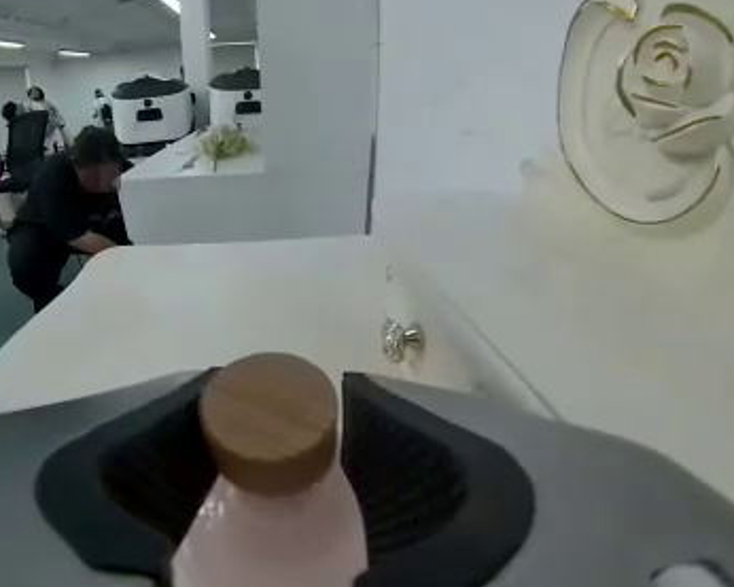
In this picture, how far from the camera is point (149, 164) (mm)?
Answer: 660 millimetres.
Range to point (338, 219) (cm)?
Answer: 75.0 centimetres.
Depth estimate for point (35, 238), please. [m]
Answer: 0.803 metres.
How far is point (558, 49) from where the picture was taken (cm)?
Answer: 17.6 centimetres.
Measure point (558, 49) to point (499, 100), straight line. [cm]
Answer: 8.2 centimetres.
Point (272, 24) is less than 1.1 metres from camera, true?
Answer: Yes.
